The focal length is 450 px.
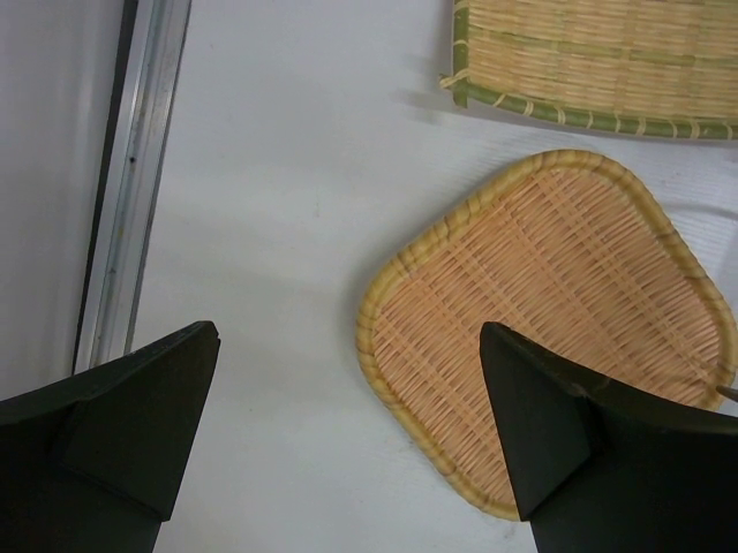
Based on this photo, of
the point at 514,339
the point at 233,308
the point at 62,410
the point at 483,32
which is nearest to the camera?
the point at 62,410

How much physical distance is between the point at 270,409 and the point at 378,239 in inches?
5.31

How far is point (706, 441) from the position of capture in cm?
5.1

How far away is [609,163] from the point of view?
253 mm

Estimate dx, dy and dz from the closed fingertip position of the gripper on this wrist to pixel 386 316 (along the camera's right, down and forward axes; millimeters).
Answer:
(15, 4, 123)

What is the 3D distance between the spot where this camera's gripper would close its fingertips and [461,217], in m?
0.133

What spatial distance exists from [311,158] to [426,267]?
9.8cm

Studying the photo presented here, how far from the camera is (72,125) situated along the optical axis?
32.5 centimetres

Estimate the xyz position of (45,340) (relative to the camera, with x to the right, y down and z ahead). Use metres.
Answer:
(-0.252, 0.045, 0.345)

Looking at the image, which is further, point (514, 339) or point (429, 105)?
point (429, 105)

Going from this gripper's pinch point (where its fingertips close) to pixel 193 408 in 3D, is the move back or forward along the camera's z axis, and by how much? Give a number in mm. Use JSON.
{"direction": "back", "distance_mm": 23}

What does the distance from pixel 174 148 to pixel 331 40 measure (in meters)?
0.117

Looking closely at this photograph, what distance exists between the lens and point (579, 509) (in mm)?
82

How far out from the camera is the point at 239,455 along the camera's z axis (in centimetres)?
30.7

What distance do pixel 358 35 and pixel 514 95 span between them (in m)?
0.100

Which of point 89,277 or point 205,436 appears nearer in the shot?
point 205,436

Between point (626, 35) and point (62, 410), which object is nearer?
point (62, 410)

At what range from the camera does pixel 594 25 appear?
0.260 meters

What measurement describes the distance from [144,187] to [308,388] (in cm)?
17.9

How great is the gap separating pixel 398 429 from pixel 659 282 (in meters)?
0.187

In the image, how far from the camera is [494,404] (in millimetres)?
136

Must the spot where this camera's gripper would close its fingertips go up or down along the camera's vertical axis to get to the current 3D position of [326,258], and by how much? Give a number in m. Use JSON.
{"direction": "up", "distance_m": 0.032}

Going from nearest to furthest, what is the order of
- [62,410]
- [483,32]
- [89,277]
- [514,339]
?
[62,410] → [514,339] → [483,32] → [89,277]

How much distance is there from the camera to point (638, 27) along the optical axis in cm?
26.0

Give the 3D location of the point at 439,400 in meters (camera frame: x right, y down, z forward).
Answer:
(0.043, 0.074, 0.283)

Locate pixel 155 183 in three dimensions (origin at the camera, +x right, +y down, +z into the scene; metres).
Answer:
(-0.143, -0.065, 0.295)

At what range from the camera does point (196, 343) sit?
12.9 cm
